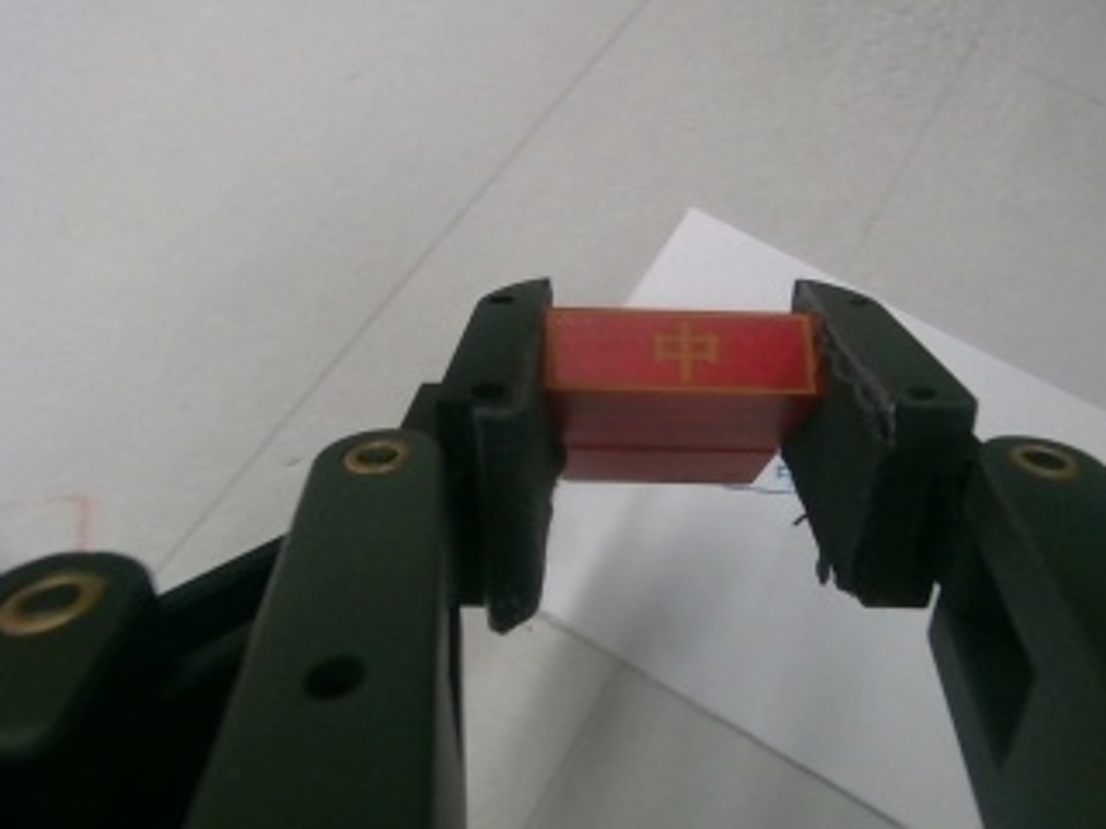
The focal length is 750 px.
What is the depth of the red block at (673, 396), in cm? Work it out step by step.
Real size ≈ 2.9 cm
Edges: (552, 393), (818, 400)
Size in pixels = √((818 − 552)² + (400 − 393)²) = 266 px
Depth = focal length × real size ÷ size in pixels = 750 × 2.9 ÷ 266 = 8.2 cm
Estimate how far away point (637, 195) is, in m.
0.198
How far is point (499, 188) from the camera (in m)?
0.197
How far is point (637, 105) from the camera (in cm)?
21.0
